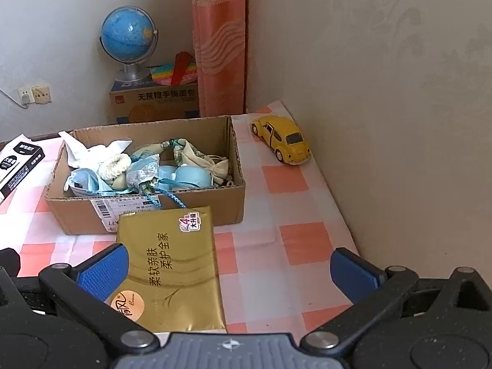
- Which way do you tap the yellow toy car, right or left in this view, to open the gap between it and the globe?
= right
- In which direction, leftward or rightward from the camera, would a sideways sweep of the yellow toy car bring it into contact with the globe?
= leftward
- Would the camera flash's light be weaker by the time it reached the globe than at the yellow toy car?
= yes
